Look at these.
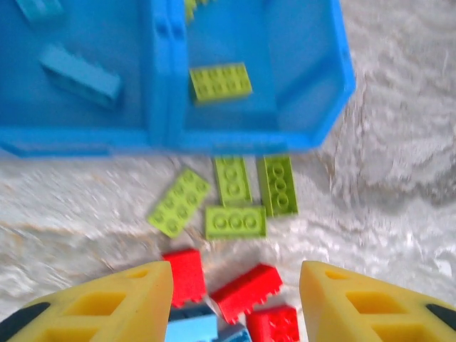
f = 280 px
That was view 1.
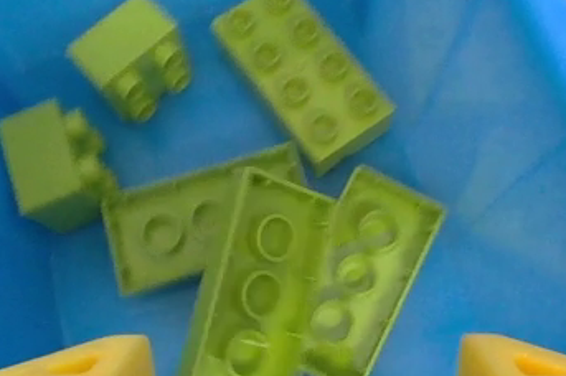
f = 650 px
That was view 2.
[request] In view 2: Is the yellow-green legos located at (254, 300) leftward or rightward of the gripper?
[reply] left
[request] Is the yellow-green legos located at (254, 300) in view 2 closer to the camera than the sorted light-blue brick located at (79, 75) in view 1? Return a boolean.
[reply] true
